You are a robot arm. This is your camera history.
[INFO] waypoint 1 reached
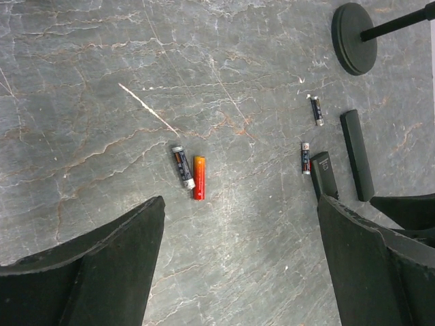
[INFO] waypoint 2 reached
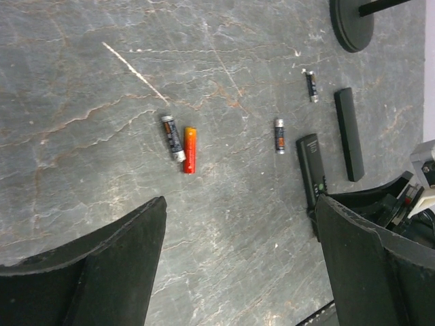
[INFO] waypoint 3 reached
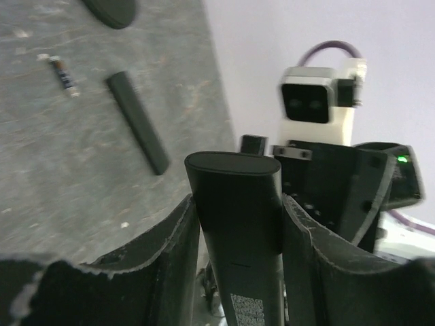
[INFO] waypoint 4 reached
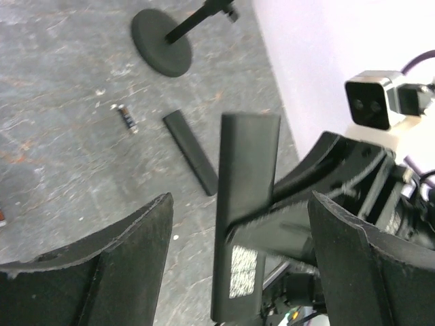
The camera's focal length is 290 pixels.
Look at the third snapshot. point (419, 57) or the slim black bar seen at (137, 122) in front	the slim black bar seen at (137, 122)
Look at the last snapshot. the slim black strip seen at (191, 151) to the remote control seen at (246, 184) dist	12.2in
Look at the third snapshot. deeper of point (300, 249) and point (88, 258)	point (88, 258)
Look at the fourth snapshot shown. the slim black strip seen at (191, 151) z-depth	19.1in
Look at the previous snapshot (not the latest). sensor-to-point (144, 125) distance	16.7in
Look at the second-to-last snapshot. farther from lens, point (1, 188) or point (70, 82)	point (70, 82)
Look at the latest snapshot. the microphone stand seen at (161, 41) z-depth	19.0in
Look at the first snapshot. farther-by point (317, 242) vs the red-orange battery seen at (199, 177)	4.5in
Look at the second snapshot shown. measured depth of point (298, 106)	15.0in
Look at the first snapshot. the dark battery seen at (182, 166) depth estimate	11.0in
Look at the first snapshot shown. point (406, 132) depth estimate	22.9in
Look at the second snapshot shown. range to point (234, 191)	12.6in
